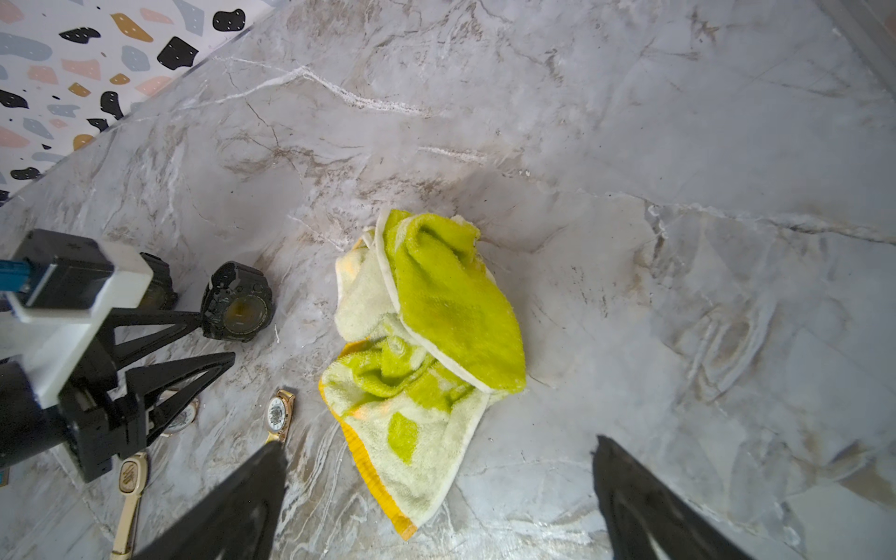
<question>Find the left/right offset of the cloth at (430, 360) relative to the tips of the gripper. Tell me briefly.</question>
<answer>From here, 0.9 centimetres to the left.</answer>
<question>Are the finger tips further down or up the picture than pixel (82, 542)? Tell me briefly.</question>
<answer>In the picture, the finger tips appear further up.</answer>
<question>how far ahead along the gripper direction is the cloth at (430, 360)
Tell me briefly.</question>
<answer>11.8 centimetres more.</answer>
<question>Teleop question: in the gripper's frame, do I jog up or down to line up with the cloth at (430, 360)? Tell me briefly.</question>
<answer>The gripper should go down.</answer>
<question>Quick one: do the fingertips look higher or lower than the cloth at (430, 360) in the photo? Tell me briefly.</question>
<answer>The fingertips are lower in the photo.</answer>
